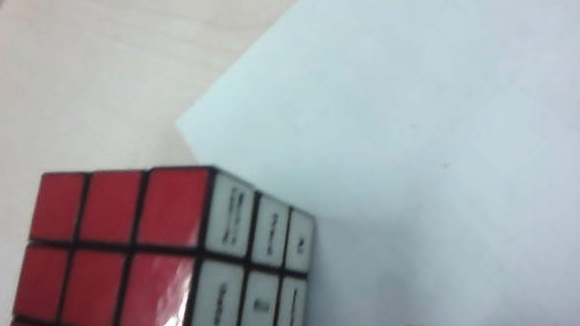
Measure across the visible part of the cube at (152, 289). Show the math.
Real size ~ 7.8 cm
Edges: (17, 289), (305, 289)
Size in the image = 305 - 17 = 288 px
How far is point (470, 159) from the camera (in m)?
0.129
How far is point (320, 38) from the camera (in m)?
0.162
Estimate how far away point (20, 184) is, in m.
0.228
